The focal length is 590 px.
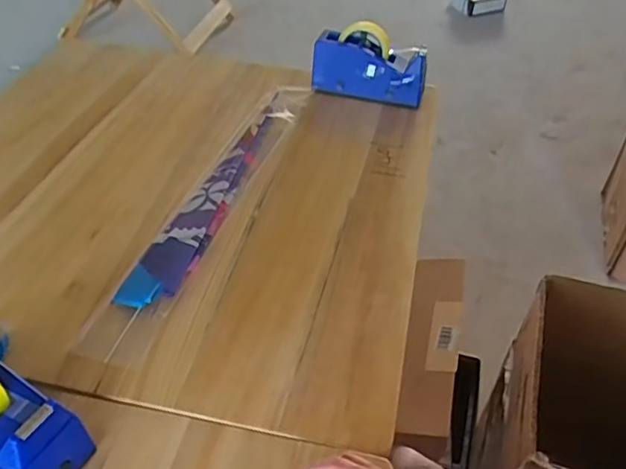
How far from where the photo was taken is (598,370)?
938mm

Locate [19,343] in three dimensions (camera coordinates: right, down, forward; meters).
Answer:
(-0.326, 0.121, 0.656)

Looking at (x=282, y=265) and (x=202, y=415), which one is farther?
(x=282, y=265)

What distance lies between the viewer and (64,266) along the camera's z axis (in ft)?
2.425

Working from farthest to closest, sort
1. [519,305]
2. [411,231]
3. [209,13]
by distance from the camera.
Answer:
[209,13] > [519,305] > [411,231]

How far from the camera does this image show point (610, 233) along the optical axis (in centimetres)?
177.1

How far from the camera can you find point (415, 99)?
1089 millimetres

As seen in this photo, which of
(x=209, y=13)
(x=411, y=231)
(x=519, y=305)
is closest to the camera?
(x=411, y=231)

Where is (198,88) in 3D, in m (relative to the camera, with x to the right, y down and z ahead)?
(-0.204, -0.260, 1.054)

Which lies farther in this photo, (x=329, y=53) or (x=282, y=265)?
(x=329, y=53)

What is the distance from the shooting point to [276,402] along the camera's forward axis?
0.625 metres

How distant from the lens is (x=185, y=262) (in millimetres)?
747

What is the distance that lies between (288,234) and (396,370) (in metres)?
0.256

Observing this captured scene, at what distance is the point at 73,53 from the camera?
1157 millimetres

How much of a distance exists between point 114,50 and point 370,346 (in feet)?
2.788

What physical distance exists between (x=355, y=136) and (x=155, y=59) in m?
0.452

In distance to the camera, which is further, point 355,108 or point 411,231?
point 355,108

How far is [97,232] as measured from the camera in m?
0.804

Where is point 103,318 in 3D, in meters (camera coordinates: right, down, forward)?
(-0.245, 0.098, 0.690)

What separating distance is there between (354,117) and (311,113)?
0.259ft

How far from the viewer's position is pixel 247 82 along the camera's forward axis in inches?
44.58

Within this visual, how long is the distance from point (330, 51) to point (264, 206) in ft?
1.223

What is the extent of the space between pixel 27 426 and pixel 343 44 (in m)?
0.804
